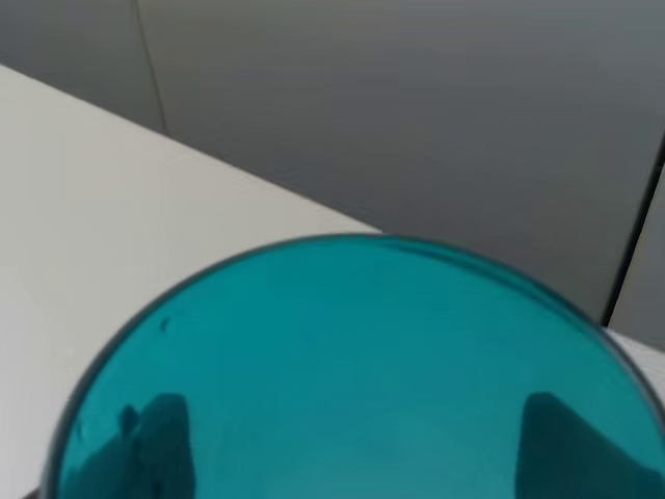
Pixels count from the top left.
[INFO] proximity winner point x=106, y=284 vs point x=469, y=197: point x=106, y=284
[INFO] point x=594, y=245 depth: 0.356 m
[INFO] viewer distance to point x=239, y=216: 0.294 m
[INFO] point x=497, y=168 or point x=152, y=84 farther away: point x=152, y=84
